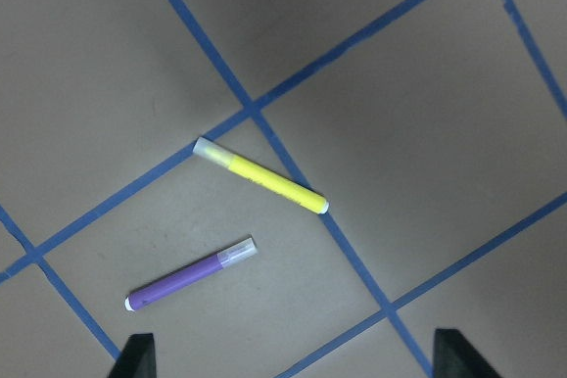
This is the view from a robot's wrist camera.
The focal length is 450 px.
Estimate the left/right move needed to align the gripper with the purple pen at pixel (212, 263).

5.4 centimetres left

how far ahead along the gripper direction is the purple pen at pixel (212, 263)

roughly 25.3 centimetres

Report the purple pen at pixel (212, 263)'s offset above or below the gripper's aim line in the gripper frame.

5.0 centimetres down

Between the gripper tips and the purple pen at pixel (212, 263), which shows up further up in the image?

the purple pen at pixel (212, 263)

